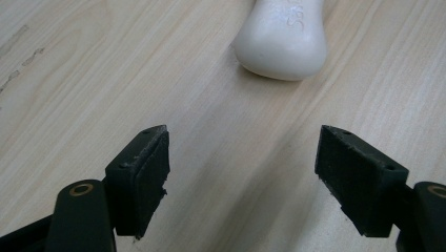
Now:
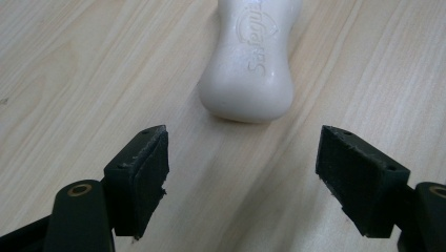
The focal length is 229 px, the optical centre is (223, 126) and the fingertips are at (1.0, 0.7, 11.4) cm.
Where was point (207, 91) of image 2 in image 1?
[245, 44]
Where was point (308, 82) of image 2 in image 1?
[337, 51]
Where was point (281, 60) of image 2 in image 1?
[318, 19]
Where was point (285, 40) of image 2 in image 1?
[322, 3]
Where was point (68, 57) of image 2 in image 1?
[104, 14]
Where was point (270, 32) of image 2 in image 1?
out of view
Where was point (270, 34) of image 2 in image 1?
out of view
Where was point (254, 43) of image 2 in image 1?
[293, 1]
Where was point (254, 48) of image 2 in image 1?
[293, 5]
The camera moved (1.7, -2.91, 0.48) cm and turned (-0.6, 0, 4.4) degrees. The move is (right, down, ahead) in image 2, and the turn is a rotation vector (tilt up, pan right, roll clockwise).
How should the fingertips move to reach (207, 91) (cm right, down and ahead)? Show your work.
In image 1: (245, 44)
Lens distortion: small
Corrected for the turn = (245, 44) rotated by (0.6, 0, -4.4) degrees = (239, 40)
Shift in y = 40 - 91 = -51 px
Pixels from centre = 40 - 126 = -86 px
Depth = (focal length * move down - pixels from centre * move ahead) / shift = (229 * (-2.91) - (-86) * 0.48) / (-51) = (-666.39 - (-41.28)) / (-51) = -625.11 / (-51) = 12.3 cm
Right of the camera = (x - centre x) * depth / focal length = (207 - 223) * 12.3 / 229 = -0.9 cm
Down from the camera = (y - centre y) * depth / focal length = (91 - 126) * 12.3 / 229 = -1.9 cm
Offset = (right, down, depth) - fingertips = (-0.9, -1.9, 12.3) - (1.0, 0.7, 11.4) = (-1.9, -2.6, 0.9) cm
Between the fingers? no
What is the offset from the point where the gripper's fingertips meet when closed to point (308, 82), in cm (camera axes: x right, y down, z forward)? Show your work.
In image 1: (337, 51)
Lens distortion: small
Corrected for the turn = (337, 51) rotated by (0.6, 0, -4.4) degrees = (331, 40)
Shift in y = 40 - 82 = -42 px
Pixels from centre = 40 - 126 = -86 px
Depth = (focal length * move down - pixels from centre * move ahead) / shift = (229 * (-2.91) - (-86) * 0.48) / (-42) = (-666.39 - (-41.28)) / (-42) = -625.11 / (-42) = 14.9 cm
Right of the camera = (x - centre x) * depth / focal length = (308 - 223) * 14.9 / 229 = 5.5 cm
Down from the camera = (y - centre y) * depth / focal length = (82 - 126) * 14.9 / 229 = -2.9 cm
Offset = (right, down, depth) - fingertips = (5.5, -2.9, 14.9) - (1.0, 0.7, 11.4) = (4.5, -3.6, 3.5) cm
Between the fingers? no
